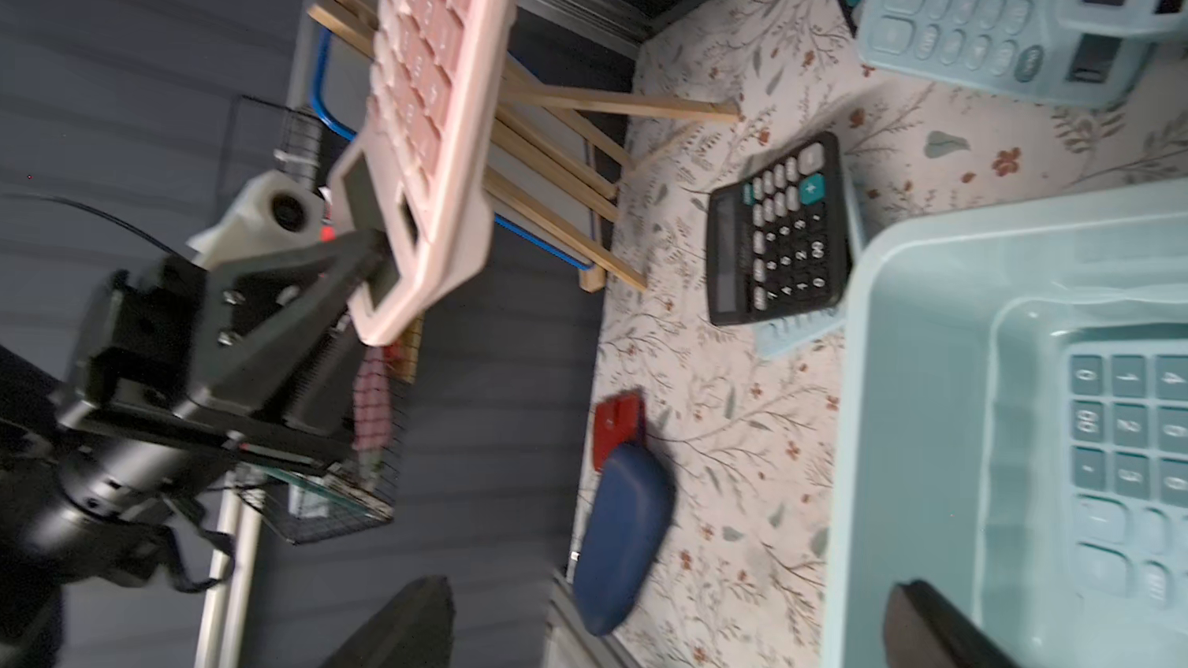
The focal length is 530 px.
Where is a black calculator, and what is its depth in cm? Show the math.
Location: (777, 218)
Edge pixels: (770, 162), (782, 316)
Apparent span = √((782 − 770)² + (316 − 162)²) = 154 px
Physical span ≈ 12.0 cm
Distance from the camera = focal length × physical span ÷ apparent span = 530 × 12.0 ÷ 154 = 41.3 cm
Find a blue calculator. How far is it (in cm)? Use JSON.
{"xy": [961, 5], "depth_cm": 30.7}
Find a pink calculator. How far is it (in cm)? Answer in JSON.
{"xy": [404, 182], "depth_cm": 20.5}
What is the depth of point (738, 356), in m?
0.509
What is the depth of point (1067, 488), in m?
0.267
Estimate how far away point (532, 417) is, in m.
0.714
